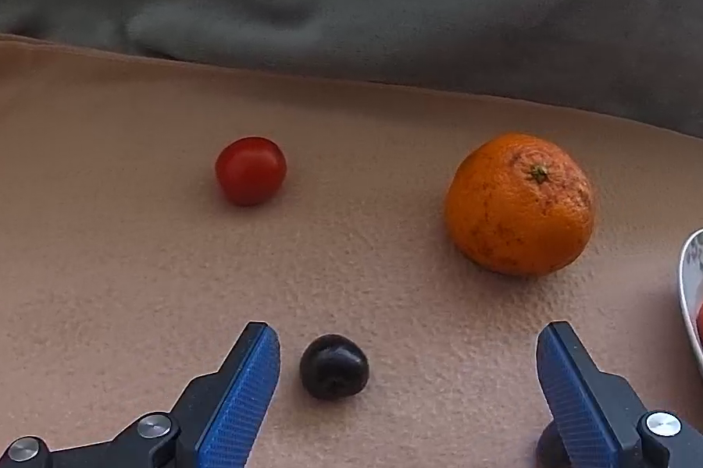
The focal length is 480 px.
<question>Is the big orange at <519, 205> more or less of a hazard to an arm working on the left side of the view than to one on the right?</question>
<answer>Less</answer>
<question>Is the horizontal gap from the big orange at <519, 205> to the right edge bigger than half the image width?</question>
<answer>No</answer>
